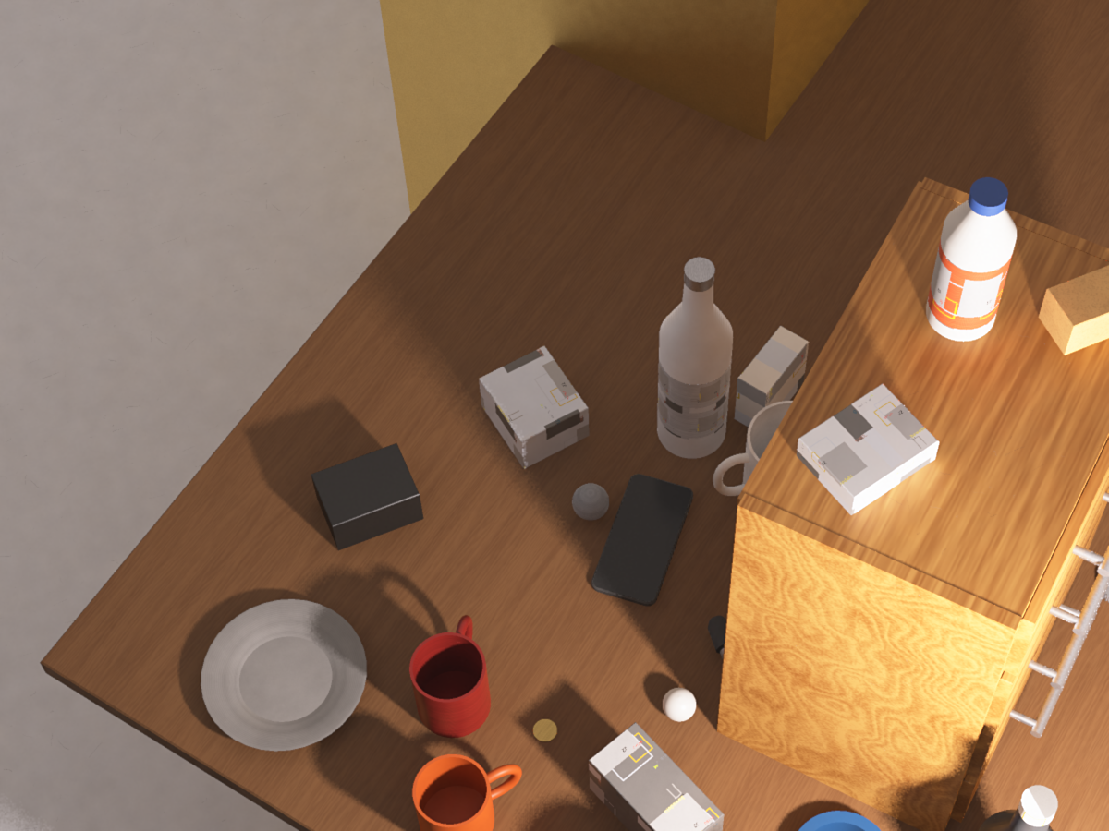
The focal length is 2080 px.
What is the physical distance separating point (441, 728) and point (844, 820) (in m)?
0.41

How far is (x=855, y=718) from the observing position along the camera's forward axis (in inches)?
75.58

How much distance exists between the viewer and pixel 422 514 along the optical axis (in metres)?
2.24

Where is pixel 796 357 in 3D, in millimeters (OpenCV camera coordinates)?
(261, -62, 2245)

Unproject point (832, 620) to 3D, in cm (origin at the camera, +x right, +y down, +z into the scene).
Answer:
(23.9, 17.6, 178.7)

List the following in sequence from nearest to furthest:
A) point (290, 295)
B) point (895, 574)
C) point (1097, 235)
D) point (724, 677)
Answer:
point (895, 574) < point (724, 677) < point (1097, 235) < point (290, 295)

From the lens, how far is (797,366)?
226.5cm

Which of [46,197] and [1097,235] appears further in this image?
[46,197]

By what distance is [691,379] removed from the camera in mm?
2144

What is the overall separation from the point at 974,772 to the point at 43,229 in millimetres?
1963

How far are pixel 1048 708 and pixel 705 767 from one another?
343 millimetres

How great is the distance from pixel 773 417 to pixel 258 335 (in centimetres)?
123.6

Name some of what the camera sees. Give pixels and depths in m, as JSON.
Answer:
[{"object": "ball", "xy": [591, 501], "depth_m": 2.211}, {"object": "mug", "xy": [451, 682], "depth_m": 2.141}]

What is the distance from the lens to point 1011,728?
2.10 meters

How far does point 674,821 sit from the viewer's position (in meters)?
1.98

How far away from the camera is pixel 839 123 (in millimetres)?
2523

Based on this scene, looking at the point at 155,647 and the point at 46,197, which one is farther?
the point at 46,197

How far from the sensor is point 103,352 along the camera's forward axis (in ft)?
10.53
